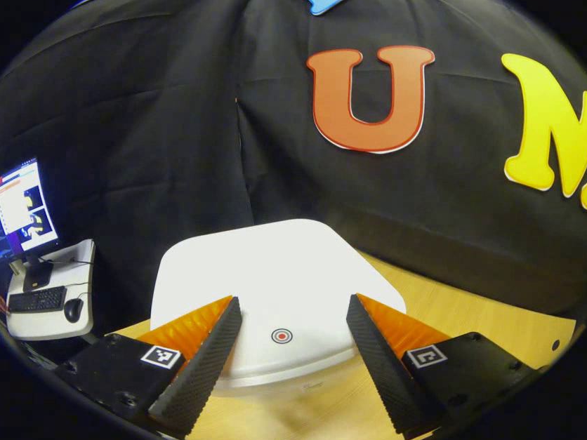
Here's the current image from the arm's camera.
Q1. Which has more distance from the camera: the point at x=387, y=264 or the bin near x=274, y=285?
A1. point at x=387, y=264

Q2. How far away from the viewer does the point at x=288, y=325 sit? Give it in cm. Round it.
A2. 14

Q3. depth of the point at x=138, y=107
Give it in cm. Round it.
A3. 48

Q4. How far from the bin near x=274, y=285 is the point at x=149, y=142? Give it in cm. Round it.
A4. 65

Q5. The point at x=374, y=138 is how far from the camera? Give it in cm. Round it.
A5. 42

